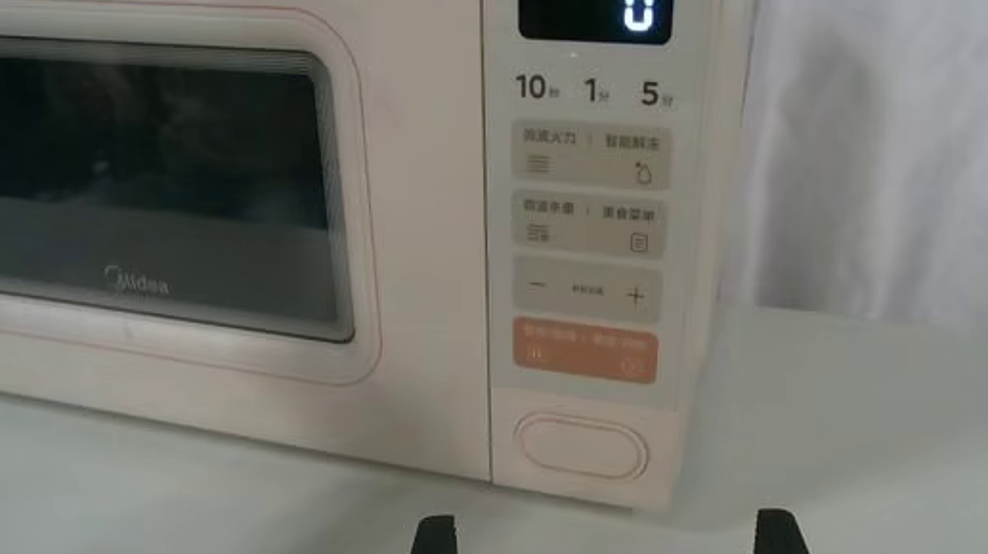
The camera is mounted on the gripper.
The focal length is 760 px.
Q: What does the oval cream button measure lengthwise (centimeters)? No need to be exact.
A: 6 centimeters
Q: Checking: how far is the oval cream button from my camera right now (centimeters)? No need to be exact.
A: 32 centimeters
